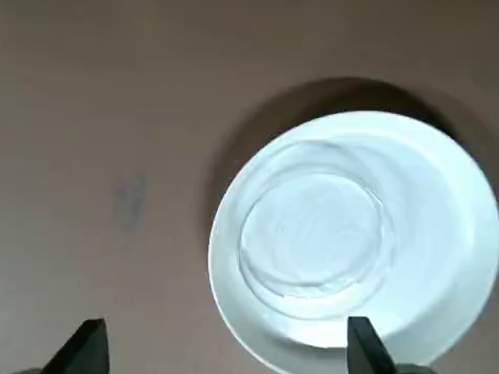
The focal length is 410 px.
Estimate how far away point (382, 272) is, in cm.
27.9
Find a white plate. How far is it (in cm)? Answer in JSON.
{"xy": [362, 214], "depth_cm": 26.9}
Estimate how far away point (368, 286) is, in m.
0.28
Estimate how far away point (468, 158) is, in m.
0.25
